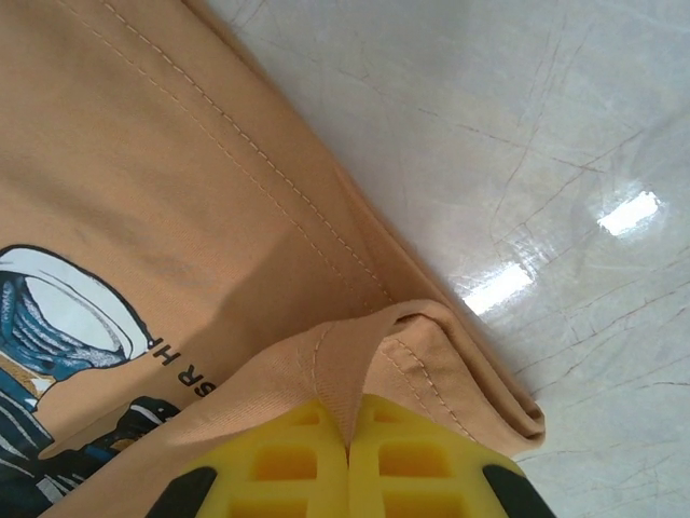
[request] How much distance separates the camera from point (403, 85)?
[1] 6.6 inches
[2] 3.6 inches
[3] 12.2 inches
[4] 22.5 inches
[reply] 2
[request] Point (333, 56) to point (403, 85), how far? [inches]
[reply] 0.6 inches
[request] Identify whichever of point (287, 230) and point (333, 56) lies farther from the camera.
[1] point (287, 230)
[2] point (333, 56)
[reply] 1
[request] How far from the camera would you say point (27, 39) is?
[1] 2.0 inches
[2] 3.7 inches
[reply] 2
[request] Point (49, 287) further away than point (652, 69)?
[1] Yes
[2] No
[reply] 1
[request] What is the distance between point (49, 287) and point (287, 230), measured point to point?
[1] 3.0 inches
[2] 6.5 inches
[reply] 1
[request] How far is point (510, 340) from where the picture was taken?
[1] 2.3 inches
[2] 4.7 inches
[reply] 2
